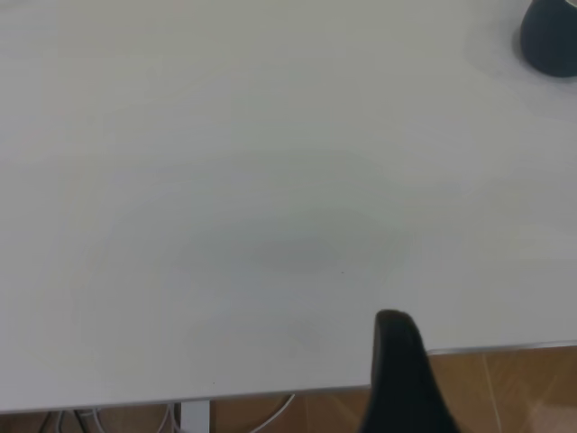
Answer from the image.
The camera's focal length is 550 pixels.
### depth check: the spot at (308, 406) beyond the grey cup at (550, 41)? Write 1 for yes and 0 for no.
1

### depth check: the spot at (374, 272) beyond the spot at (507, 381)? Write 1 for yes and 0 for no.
0

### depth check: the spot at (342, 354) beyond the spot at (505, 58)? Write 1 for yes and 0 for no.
0

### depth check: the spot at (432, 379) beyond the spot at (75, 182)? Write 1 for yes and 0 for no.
0

